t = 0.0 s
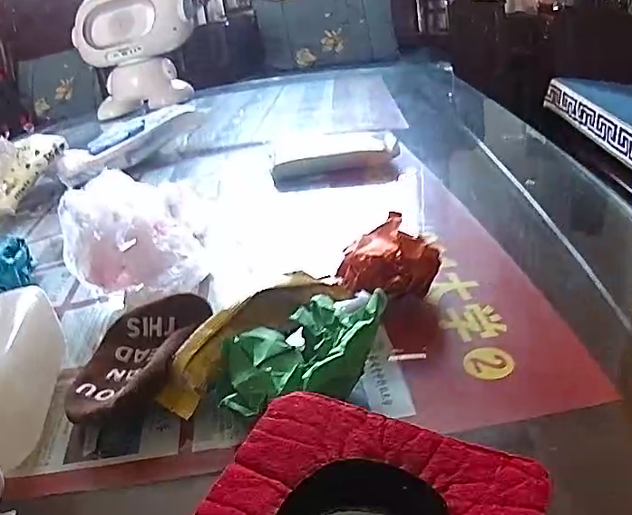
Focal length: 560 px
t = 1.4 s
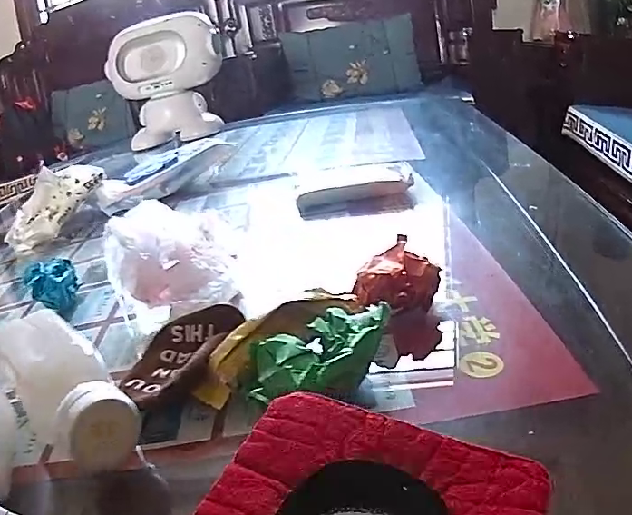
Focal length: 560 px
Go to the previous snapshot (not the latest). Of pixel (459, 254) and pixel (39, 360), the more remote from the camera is pixel (459, 254).
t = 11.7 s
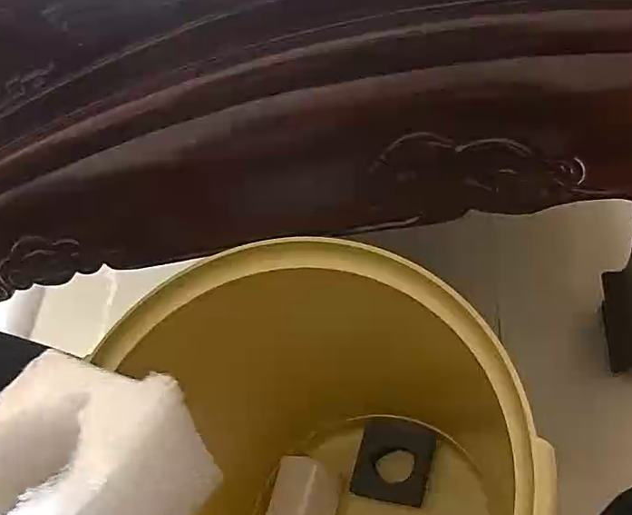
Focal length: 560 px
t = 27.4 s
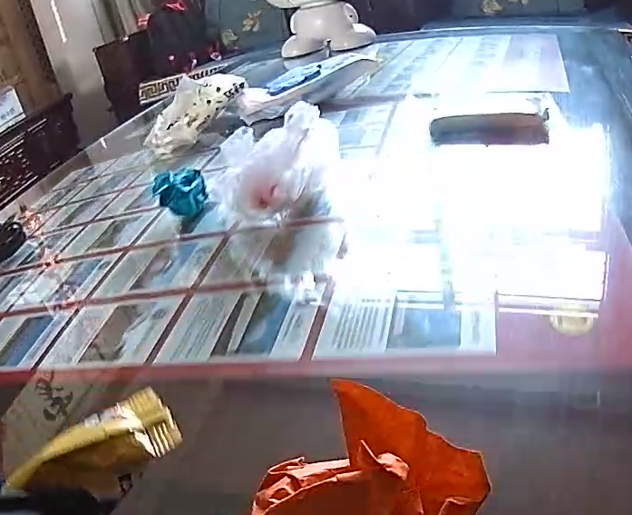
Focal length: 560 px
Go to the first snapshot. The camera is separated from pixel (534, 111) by 62.6 inches.
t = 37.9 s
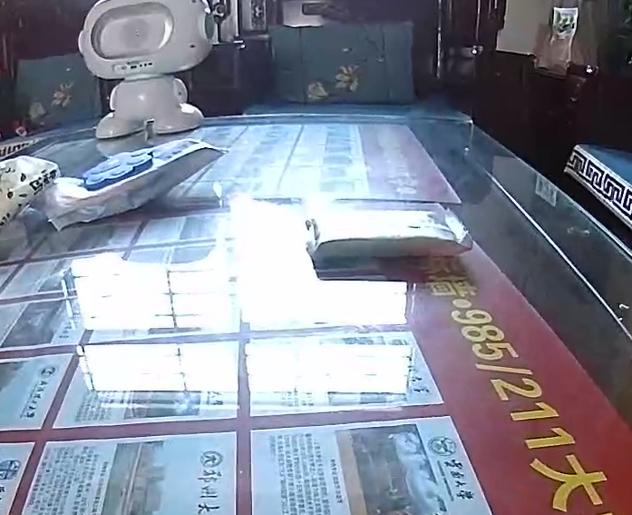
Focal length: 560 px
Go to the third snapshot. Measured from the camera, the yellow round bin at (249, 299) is 13.8 inches away.
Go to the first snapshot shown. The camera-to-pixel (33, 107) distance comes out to 82.9 inches.
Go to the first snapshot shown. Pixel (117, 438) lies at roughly 9.2 inches from the camera.
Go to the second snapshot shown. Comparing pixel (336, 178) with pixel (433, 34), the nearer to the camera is pixel (336, 178).
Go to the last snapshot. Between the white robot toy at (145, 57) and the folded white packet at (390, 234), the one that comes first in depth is the folded white packet.
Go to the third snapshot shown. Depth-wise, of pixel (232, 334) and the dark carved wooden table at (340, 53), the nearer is the dark carved wooden table at (340, 53).
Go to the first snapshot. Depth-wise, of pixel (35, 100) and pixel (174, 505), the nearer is pixel (174, 505).
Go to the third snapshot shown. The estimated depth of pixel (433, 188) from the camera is 11.6 inches.
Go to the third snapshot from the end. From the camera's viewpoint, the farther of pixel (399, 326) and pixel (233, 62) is pixel (399, 326).
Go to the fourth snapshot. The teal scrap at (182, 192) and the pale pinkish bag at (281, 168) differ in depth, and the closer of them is the pale pinkish bag.
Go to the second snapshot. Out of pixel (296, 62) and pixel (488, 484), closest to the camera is pixel (488, 484).
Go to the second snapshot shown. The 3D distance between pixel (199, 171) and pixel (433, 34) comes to 66.7 inches.
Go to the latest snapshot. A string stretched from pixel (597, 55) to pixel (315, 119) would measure 49.1 inches.
